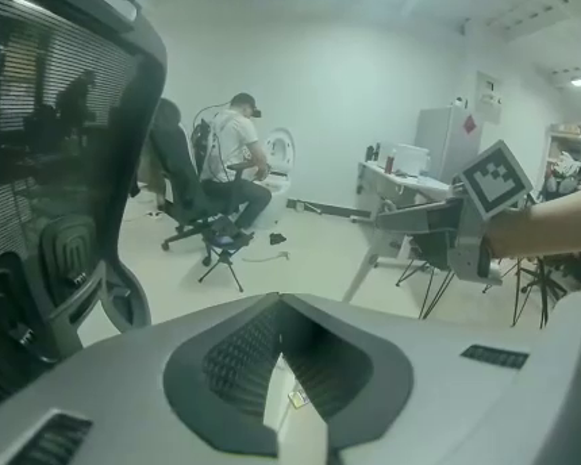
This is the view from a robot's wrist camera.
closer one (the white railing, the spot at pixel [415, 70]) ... can't see any white railing
3D distance between the spot at pixel [414, 53] and the spot at pixel [319, 125] ... 5.1 feet
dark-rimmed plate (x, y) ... no dark-rimmed plate in view
Euclidean distance the spot at pixel [361, 206] to the seated person located at [234, 165] ... 6.1 feet
